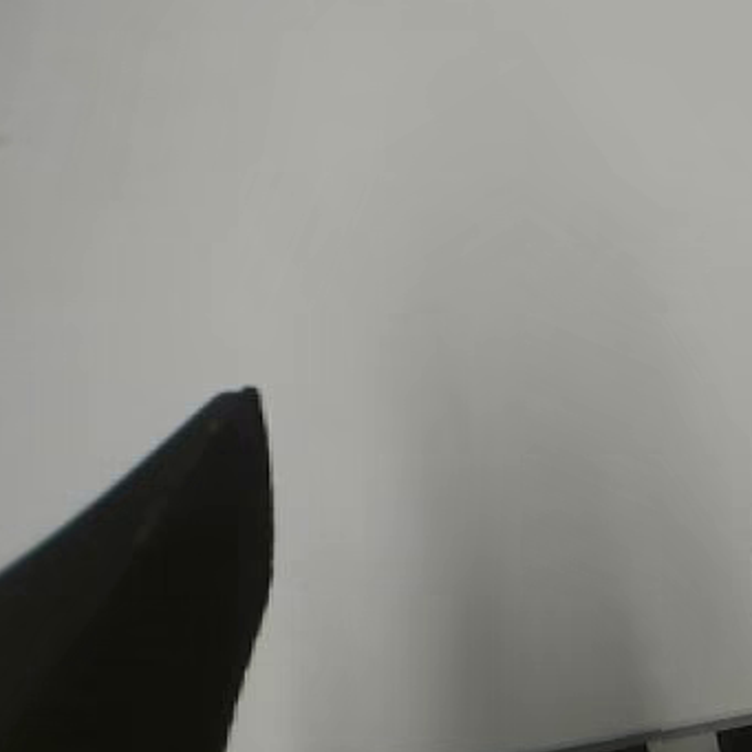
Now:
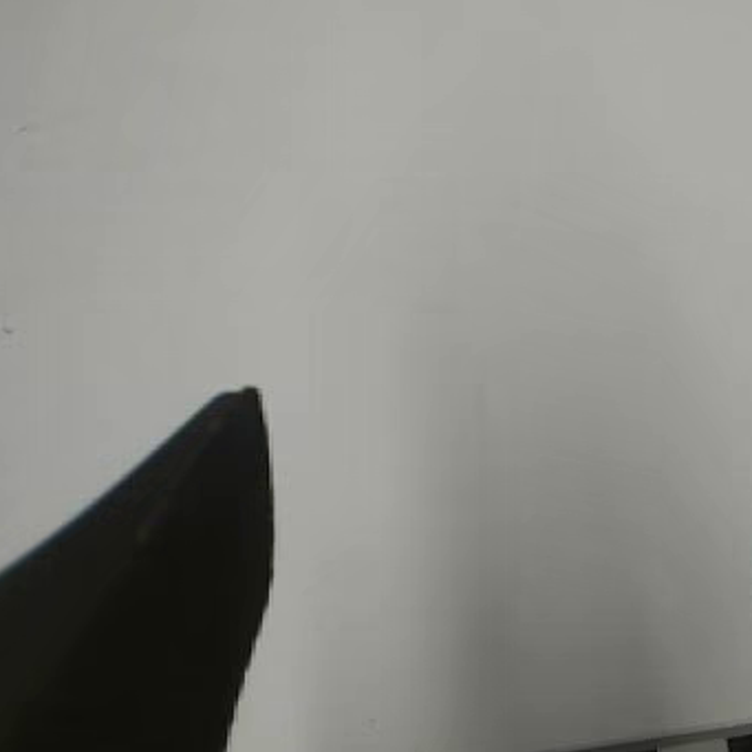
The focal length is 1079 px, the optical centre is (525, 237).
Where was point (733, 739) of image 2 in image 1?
[724, 733]
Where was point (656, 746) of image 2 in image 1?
[646, 741]
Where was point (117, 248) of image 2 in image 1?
[92, 255]
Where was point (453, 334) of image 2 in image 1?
[434, 334]
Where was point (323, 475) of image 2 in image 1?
[306, 479]
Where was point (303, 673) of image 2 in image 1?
[290, 679]
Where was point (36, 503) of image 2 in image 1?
[15, 516]
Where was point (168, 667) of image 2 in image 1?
on the gripper
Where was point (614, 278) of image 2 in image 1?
[593, 276]
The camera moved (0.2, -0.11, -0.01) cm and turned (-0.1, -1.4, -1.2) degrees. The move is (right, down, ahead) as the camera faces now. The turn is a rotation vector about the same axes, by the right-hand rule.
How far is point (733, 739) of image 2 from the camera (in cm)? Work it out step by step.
Same point in image 1: (724, 733)
Lens distortion: small
Without the rotation = (724, 733) rotated by (0.1, 1.4, 1.2) degrees = (741, 737)
Shift in x = 741 - 733 = 8 px, too small to triangulate
Depth by eye: about 30.7 cm
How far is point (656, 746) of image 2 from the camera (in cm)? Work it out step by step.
Same point in image 1: (646, 741)
Lens distortion: small
Without the rotation = (646, 741) rotated by (0.1, 1.4, 1.2) degrees = (662, 743)
Shift in x = 662 - 656 = 6 px, too small to triangulate
Depth by eye: about 30.6 cm
